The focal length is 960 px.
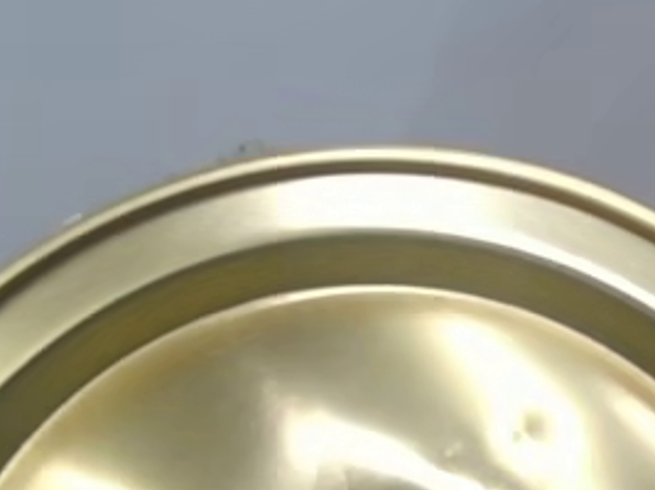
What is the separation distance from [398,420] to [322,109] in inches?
11.40

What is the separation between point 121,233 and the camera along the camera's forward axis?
14.5 centimetres

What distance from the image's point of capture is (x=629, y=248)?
0.437 feet

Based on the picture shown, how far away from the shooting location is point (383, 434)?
0.454ft

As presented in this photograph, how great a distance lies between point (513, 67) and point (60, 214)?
215 mm

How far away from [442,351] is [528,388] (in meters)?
0.014

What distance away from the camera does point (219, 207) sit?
0.473 feet

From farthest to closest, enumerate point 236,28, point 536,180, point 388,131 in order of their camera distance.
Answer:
point 388,131 > point 236,28 > point 536,180

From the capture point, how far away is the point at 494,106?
0.457 meters

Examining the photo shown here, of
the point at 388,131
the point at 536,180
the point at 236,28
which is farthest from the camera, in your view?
the point at 388,131

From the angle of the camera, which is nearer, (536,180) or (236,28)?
(536,180)

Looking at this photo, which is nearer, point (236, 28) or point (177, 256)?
point (177, 256)

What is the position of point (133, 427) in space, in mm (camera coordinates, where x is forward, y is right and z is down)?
(144, -28, 27)

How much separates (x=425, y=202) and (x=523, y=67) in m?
0.335

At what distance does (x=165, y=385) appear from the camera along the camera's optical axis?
5.73 inches

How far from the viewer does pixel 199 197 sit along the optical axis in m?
0.145

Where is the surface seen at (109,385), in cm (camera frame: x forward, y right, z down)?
(14.7, -3.2, 2.1)

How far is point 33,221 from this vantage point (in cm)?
37.7

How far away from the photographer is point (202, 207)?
14.5cm

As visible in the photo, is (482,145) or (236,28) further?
(482,145)

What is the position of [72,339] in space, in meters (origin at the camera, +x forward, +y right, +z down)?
(0.143, -0.036, 0.014)

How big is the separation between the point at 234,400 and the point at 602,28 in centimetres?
38.3

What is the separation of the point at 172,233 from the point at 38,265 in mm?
20
